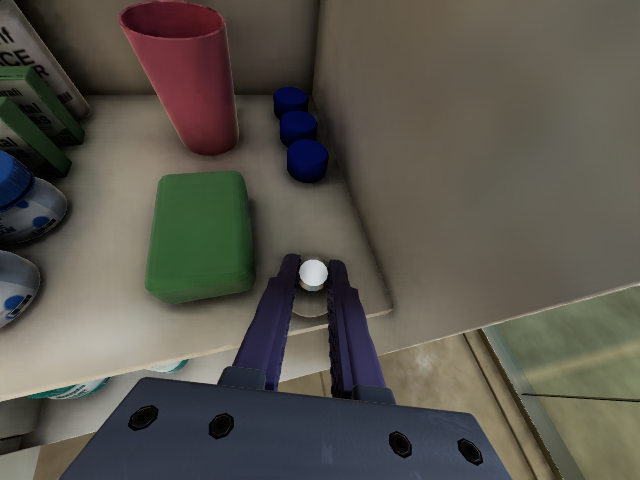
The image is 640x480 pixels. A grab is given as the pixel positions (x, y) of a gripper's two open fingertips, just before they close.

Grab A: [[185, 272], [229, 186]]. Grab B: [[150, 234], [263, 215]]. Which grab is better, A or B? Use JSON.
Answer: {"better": "B", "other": "finger_hits_object"}

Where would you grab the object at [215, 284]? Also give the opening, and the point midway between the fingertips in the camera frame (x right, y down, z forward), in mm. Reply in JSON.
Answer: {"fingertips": [[147, 242], [267, 231]], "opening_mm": 89, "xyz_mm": [-87, -2, 186]}

